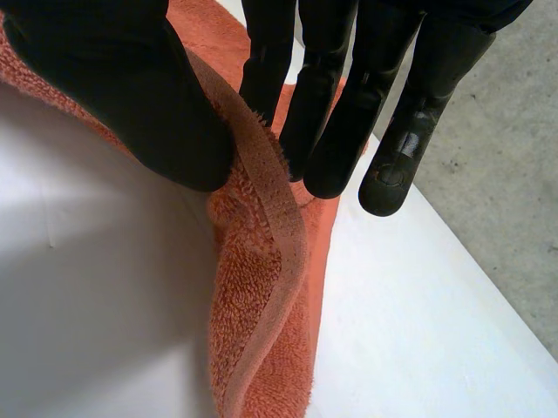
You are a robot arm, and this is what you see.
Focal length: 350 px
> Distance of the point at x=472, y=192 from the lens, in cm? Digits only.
60.3
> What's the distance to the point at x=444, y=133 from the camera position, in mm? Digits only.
612
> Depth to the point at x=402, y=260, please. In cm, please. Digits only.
44.8
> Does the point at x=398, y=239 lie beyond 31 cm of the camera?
yes
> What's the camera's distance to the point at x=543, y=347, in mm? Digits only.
564
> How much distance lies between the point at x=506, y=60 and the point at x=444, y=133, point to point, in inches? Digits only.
5.6
